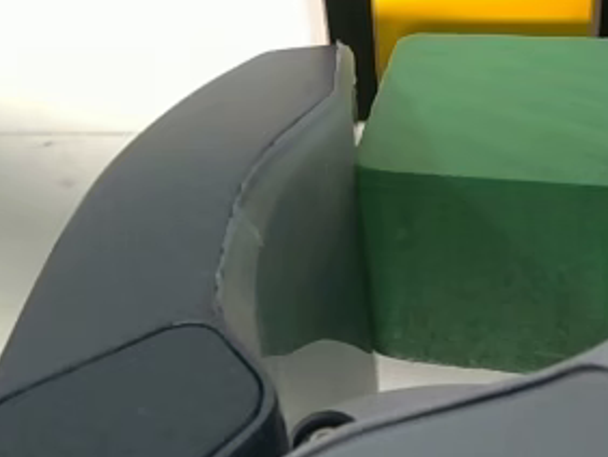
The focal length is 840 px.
Where in the image do you see a green cube, and how far from the camera (in cm)?
(499, 197), 11.2 cm
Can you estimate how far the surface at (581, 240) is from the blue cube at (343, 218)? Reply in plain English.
I don't see any blue cube in this image.
Let me know the depth of the surface at (496, 50). Reply in plain English.
Depth: 13.4 cm.
